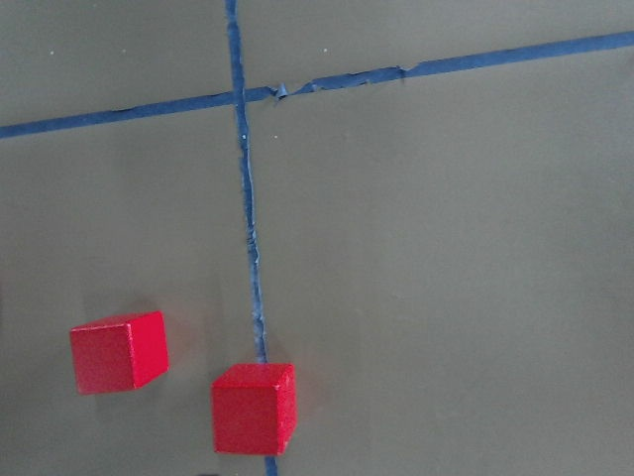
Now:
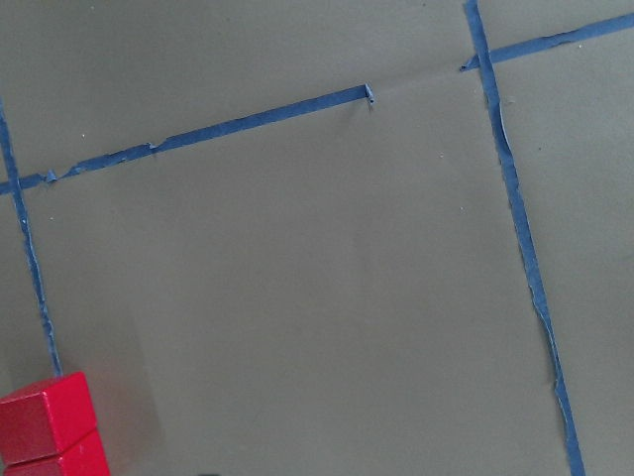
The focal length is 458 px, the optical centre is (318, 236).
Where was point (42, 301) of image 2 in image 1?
[251, 226]
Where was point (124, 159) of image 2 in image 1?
[367, 81]
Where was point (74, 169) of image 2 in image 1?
[309, 85]
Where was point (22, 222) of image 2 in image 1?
[241, 137]
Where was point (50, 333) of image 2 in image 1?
[255, 260]
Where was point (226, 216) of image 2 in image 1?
[476, 157]
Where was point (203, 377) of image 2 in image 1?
[423, 330]
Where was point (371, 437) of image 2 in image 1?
[611, 423]
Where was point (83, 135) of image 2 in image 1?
[325, 50]
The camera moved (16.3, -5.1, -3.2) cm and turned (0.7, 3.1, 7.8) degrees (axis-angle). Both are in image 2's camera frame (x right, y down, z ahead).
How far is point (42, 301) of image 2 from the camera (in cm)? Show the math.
Match in image 1: (251, 226)
Lens distortion: small
With the camera's turn undone = (251, 226) rotated by (-0.7, -3.1, -7.8) degrees = (225, 242)
Shift in x = 225 - 42 = 183 px
Pixels from centre = 225 - 318 = -93 px
Depth = (focal length * move right - pixels from centre * move ahead) / shift = (458 * 16.3 - (-93) * (-3.2)) / 183 = (7465.4 - 297.6) / 183 = 7167.8 / 183 = 39.2 cm
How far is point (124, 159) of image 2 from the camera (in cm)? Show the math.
Match in image 1: (367, 81)
Lens distortion: small
With the camera's turn undone = (367, 81) rotated by (-0.7, -3.1, -7.8) degrees = (321, 84)
Shift in x = 321 - 124 = 197 px
Pixels from centre = 321 - 318 = 3 px
Depth = (focal length * move right - pixels from centre * move ahead) / shift = (458 * 16.3 - 3 * (-3.2)) / 197 = (7465.4 - (-9.6)) / 197 = 7475 / 197 = 37.9 cm
